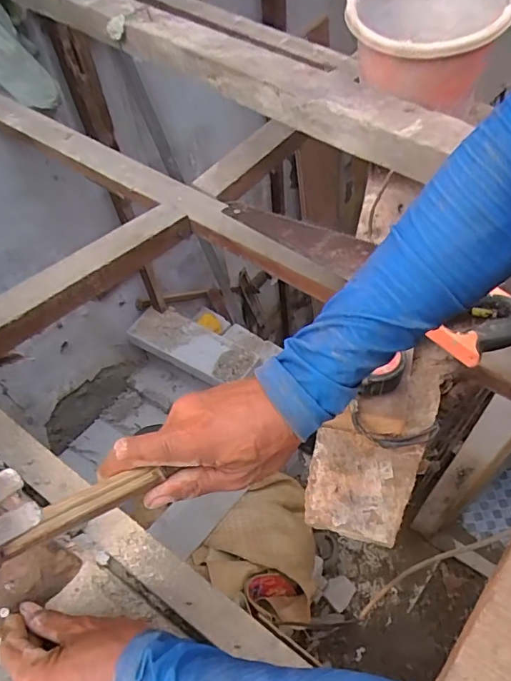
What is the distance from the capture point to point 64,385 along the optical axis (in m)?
2.175

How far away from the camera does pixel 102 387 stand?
231.5 centimetres

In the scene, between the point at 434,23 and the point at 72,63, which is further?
the point at 72,63

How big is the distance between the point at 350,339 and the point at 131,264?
1.848 feet

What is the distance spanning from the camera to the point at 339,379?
1.095 ft

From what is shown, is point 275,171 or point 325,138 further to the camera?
point 275,171

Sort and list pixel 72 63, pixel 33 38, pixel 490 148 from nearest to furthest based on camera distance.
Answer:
pixel 490 148 < pixel 33 38 < pixel 72 63

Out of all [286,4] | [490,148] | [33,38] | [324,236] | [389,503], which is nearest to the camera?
[490,148]

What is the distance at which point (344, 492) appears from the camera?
1.558 ft

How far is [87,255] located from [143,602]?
0.516m

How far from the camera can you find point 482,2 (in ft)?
2.663

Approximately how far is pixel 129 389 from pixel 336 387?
2.183 metres

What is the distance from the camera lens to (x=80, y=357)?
2180mm

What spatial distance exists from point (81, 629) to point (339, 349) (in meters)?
0.284

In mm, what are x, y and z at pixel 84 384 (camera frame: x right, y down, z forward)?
(-767, 223, 2240)

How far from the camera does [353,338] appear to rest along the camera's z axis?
33.0 cm

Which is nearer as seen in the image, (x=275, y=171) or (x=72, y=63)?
(x=275, y=171)

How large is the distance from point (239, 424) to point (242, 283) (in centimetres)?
250.1

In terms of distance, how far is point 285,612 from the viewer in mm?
1843

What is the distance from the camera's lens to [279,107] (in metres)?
0.799

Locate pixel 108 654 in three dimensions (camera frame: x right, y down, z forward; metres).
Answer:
(-0.106, 0.225, 0.317)

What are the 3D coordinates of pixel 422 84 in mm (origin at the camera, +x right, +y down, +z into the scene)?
(226, -330, 704)

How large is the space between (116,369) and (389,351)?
2145 millimetres
